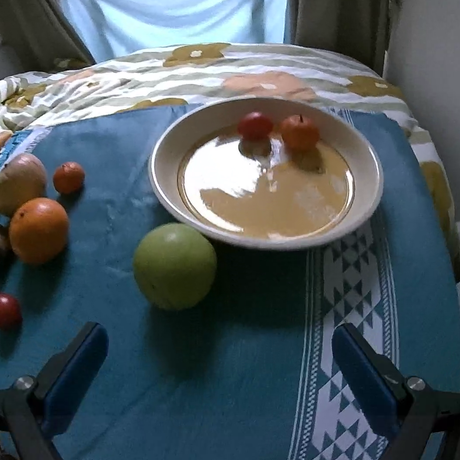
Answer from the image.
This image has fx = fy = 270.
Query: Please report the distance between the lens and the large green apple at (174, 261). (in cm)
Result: Roughly 14.6 cm.
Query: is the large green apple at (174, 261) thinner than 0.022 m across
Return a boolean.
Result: False
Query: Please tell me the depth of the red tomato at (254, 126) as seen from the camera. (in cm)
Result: Depth: 24.4 cm.
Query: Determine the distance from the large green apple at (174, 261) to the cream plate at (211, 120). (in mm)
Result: approx 186 mm
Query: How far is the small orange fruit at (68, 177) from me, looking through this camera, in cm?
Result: Close to 23.6 cm.
